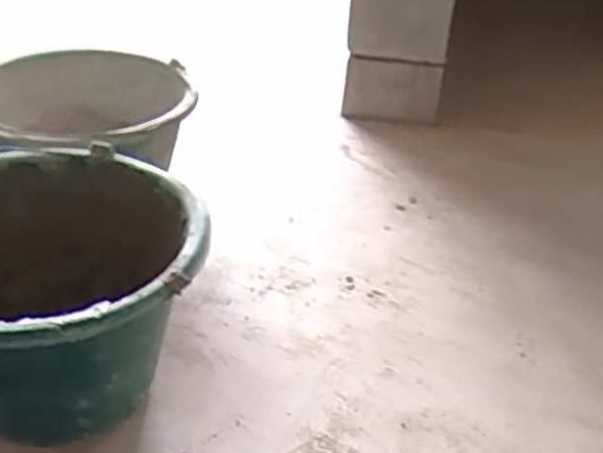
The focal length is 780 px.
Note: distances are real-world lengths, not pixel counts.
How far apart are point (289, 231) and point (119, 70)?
27.0 cm

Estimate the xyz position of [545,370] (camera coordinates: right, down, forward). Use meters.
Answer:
(0.242, 0.143, 0.776)

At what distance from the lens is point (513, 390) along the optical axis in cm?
76.0

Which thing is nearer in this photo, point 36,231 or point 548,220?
point 36,231

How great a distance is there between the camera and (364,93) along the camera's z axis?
117.6 cm

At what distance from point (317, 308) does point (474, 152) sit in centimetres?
40.4

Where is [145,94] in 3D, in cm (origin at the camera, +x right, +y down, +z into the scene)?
(-17.5, -14.8, 88.1)

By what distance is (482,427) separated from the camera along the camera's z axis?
2.286 feet

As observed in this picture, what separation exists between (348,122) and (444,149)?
15.6 centimetres

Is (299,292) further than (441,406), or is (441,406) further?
(299,292)

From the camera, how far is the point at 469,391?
0.75 m

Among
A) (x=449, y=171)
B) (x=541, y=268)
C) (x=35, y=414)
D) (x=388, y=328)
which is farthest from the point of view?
(x=449, y=171)

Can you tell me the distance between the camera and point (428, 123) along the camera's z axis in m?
1.18

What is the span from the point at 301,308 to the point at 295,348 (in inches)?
2.58

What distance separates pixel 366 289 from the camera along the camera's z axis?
85.0 cm

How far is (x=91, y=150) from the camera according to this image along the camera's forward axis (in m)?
0.71

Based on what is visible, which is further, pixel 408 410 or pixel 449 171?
pixel 449 171

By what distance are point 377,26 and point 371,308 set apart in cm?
40.1

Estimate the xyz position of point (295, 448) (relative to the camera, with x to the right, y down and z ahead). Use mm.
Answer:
(-5, 190, 661)

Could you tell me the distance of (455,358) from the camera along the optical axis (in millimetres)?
785

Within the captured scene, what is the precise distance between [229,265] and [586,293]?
1.288 feet

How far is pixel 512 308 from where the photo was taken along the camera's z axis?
2.785 feet

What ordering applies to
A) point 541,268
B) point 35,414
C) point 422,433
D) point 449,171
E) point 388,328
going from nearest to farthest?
1. point 35,414
2. point 422,433
3. point 388,328
4. point 541,268
5. point 449,171
